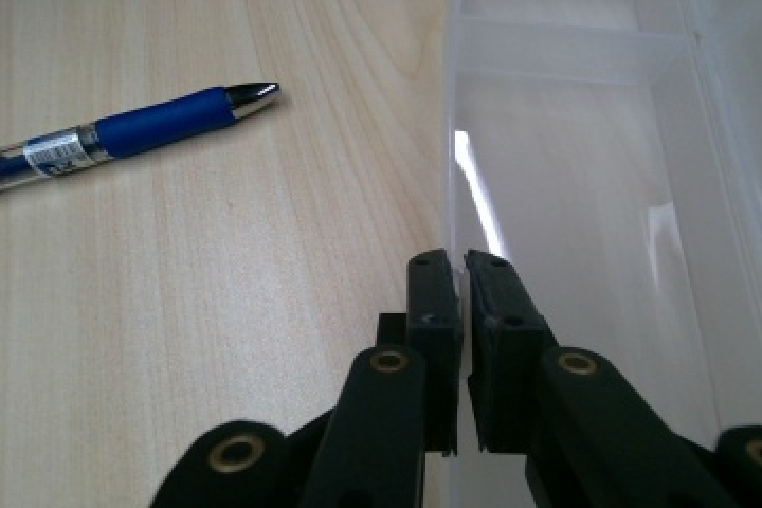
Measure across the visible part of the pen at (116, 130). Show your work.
True size ≈ 1.1 cm
Edges: (113, 117), (124, 156)
Size in the image = √((124 - 113)² + (156 - 117)²) = 41 px
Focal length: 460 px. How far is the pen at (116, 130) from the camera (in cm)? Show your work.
Distance from the camera = focal length · true size / size in the image = 460 · 1.1 / 41 = 12.3 cm
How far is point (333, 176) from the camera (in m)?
0.14
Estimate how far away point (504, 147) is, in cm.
14.1
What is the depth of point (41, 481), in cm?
11.0
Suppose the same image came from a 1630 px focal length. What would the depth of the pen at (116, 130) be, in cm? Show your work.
Distance from the camera = focal length · true size / size in the image = 1630 · 1.1 / 41 = 43.7 cm
